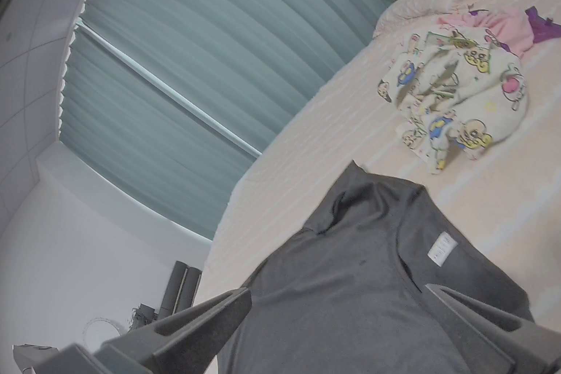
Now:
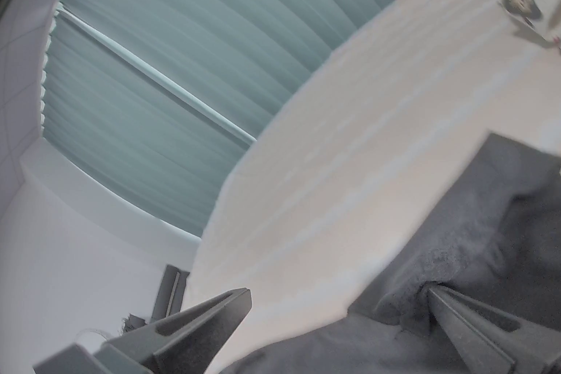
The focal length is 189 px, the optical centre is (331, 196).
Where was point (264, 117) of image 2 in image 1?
[269, 134]
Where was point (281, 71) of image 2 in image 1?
[281, 97]
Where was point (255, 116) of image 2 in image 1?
[261, 134]
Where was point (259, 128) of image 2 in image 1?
[265, 143]
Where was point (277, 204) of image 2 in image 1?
[279, 195]
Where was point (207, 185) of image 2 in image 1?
[217, 191]
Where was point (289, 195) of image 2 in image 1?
[286, 190]
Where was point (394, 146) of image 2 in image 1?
[329, 165]
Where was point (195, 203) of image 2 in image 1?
[205, 207]
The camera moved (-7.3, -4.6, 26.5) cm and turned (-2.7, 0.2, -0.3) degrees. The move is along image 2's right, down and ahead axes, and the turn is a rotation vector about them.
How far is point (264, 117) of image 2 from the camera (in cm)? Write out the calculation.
In image 1: (269, 134)
Lens distortion: too large to triangulate
Depth by eye: about 126.6 cm
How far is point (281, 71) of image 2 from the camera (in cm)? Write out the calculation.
In image 1: (281, 97)
Lens distortion: too large to triangulate
Depth by eye: about 107.2 cm
